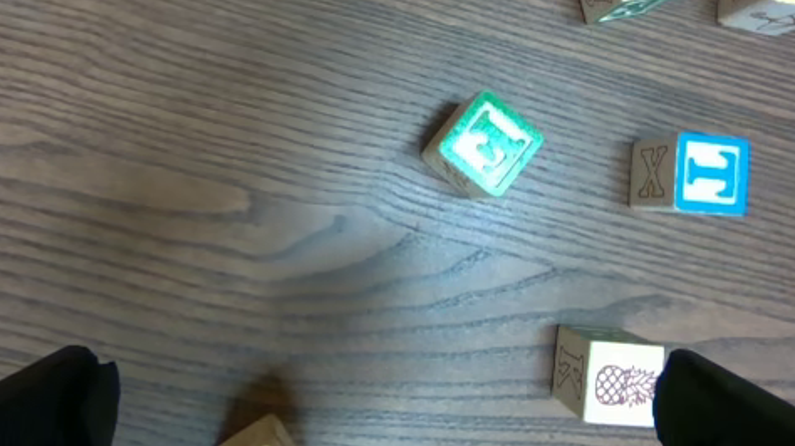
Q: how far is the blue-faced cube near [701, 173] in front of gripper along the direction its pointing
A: Roughly 12.0 centimeters ahead of the tips.
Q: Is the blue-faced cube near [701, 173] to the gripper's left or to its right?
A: Looks like right.
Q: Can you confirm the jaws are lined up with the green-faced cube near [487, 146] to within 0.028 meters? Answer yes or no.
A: no
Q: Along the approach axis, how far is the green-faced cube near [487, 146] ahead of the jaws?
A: Close to 11.7 centimeters.
